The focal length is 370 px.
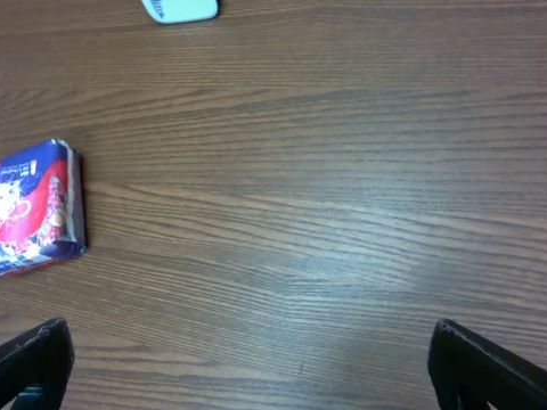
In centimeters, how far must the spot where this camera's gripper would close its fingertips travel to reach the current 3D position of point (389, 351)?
26.4

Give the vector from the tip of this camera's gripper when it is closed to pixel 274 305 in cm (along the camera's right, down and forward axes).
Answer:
(0.7, 6.0, 25.2)

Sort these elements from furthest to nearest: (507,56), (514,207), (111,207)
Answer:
1. (111,207)
2. (507,56)
3. (514,207)

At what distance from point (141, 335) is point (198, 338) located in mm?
62

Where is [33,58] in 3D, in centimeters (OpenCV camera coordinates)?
(-33.4, -20.4, 48.8)

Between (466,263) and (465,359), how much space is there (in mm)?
270

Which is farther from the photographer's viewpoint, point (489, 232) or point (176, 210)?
point (176, 210)

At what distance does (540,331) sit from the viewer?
0.302 metres

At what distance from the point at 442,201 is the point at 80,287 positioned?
37.8 centimetres

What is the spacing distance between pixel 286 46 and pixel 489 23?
198 mm

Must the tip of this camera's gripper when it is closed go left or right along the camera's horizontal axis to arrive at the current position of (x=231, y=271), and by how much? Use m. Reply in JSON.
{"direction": "left", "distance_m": 0.035}

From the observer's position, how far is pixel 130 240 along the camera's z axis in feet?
1.288

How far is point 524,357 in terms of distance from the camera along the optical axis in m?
0.301

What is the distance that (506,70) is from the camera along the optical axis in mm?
354

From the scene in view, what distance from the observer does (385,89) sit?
0.374 metres

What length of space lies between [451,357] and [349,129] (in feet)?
1.005

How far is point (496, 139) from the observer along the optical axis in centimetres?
34.2

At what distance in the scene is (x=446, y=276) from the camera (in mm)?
324

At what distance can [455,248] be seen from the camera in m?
0.328

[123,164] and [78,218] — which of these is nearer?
[78,218]

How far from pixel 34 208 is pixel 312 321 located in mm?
295

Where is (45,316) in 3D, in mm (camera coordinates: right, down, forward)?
(-254, 124, 392)

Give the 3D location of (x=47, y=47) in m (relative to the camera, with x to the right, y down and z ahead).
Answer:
(-0.314, -0.219, 0.487)

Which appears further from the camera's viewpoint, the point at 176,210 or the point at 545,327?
the point at 176,210

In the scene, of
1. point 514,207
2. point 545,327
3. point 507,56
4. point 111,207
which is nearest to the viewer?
point 545,327

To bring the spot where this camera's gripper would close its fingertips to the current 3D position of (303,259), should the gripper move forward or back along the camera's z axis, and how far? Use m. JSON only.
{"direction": "forward", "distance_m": 0.257}

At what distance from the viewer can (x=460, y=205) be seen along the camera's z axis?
0.335 meters
